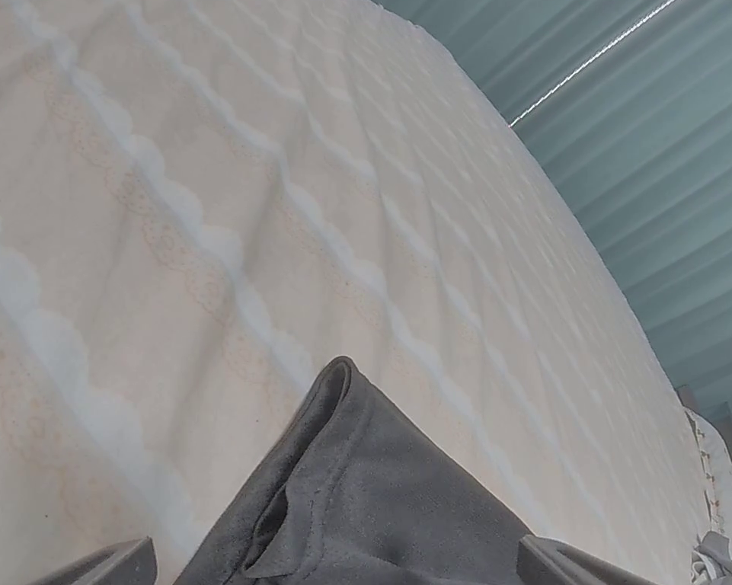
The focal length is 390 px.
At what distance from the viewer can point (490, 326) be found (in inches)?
11.99

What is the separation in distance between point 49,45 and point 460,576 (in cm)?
32.6

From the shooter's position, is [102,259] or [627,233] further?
[627,233]

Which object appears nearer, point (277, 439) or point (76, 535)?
point (76, 535)

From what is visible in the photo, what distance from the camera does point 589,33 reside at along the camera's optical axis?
1.188 meters

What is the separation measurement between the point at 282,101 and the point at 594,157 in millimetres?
1458

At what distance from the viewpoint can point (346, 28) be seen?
0.496 metres

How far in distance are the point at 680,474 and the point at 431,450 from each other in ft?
2.870

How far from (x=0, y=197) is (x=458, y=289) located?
274 mm

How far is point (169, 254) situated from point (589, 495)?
0.370 m

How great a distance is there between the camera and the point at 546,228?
66.7 centimetres

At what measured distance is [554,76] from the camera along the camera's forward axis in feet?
4.266

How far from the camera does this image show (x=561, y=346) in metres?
0.407

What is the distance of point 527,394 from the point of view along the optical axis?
294 millimetres

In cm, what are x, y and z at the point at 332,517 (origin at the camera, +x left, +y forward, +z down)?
(1.2, 13.0, 8.2)

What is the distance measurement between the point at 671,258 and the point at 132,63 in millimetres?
1742

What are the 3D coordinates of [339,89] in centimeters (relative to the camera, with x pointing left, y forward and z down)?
(2.2, 34.6, -18.5)

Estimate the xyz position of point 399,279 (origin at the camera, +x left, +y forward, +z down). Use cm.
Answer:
(-2.1, 24.5, -0.8)

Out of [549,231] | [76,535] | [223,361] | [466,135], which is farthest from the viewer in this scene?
[549,231]

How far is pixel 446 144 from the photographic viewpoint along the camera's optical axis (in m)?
0.484

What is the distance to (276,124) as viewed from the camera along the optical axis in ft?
0.797

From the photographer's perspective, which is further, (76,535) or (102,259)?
(102,259)

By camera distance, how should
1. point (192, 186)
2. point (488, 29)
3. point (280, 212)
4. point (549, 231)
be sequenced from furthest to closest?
point (488, 29)
point (549, 231)
point (280, 212)
point (192, 186)
